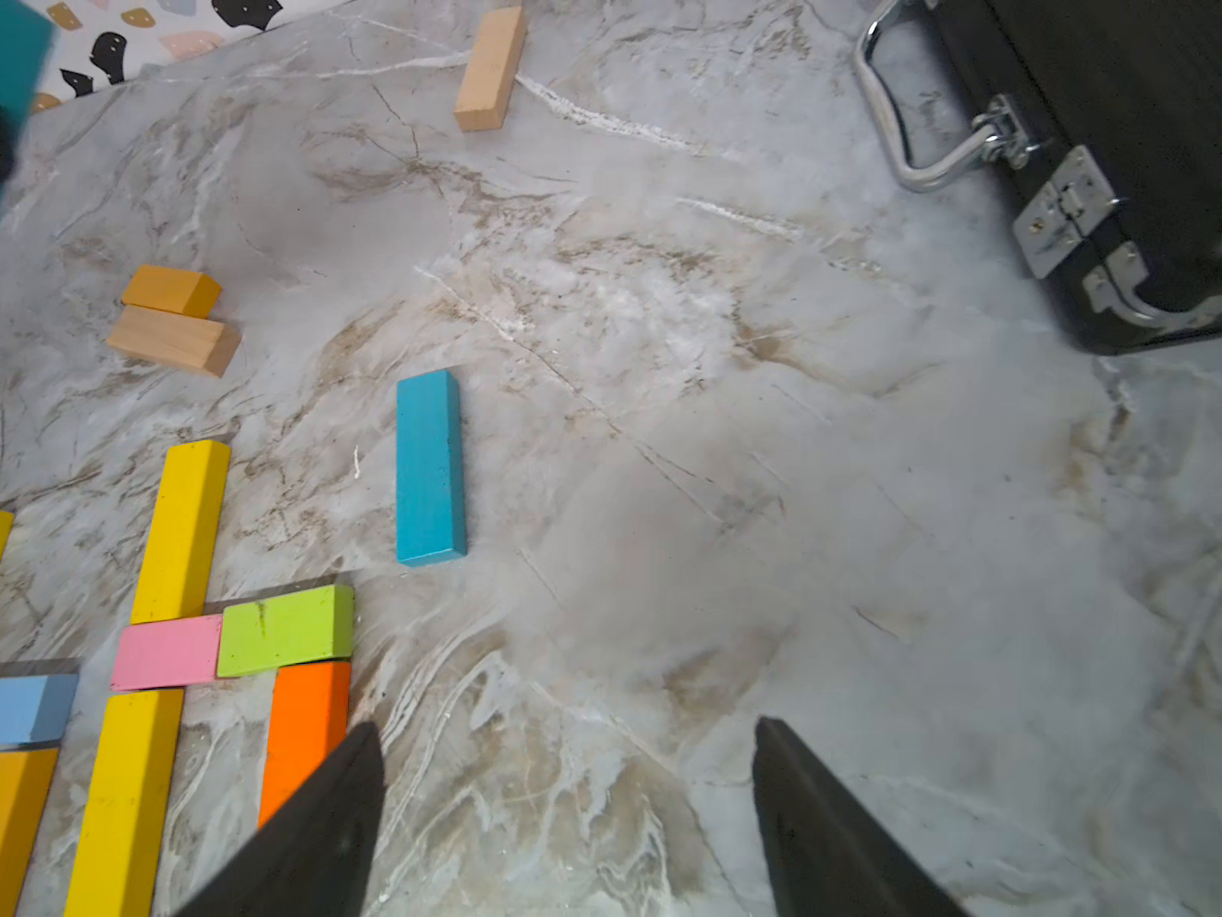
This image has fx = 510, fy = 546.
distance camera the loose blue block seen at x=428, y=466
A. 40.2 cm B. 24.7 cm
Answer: B. 24.7 cm
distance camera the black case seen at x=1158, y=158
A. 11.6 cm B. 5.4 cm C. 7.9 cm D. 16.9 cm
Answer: D. 16.9 cm
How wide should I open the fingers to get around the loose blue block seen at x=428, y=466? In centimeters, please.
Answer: 3.3 cm
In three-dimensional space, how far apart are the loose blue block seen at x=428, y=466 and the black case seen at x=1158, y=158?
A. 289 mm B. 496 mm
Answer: A. 289 mm
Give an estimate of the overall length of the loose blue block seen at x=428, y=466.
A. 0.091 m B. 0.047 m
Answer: A. 0.091 m
